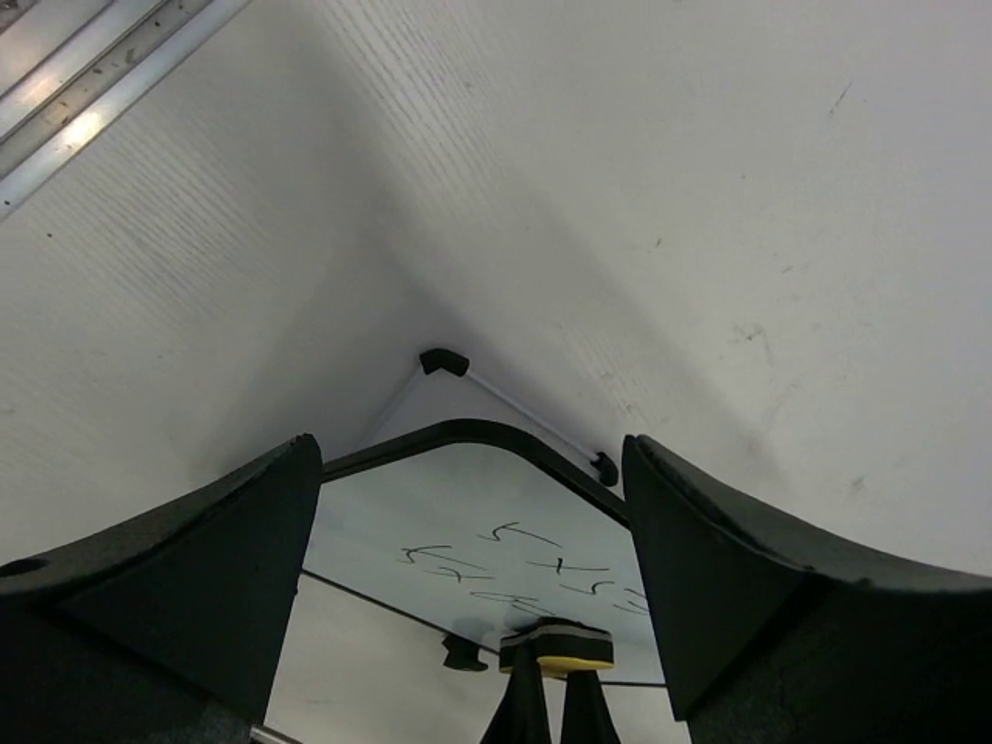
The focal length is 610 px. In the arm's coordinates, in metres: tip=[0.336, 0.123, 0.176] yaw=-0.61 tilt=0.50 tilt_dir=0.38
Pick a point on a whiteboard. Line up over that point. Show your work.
Whiteboard: pixel (456, 535)
Where the gripper would land: (388, 265)
Offset right in the picture: about 0.007 m
Offset up in the picture: about -0.078 m
Picture right, in the arm's axes = (cos(yaw), sin(yaw)) = (cos(-0.61), sin(-0.61)) = (0.820, -0.573)
Picture up, in the arm's axes = (-sin(yaw), cos(yaw)) = (0.573, 0.820)
Move = offset right * picture right + offset up * picture up = 0.007 * (0.820, -0.573) + (-0.078) * (0.573, 0.820) = (-0.039, -0.068) m
New position = tip + move = (0.336, 0.123) + (-0.039, -0.068) = (0.297, 0.055) m
Length of the move = sqrt((-0.039)^2 + (-0.068)^2) = 0.078 m
Lined up already (within 0.02 m)? 0.078 >= 0.02, so no
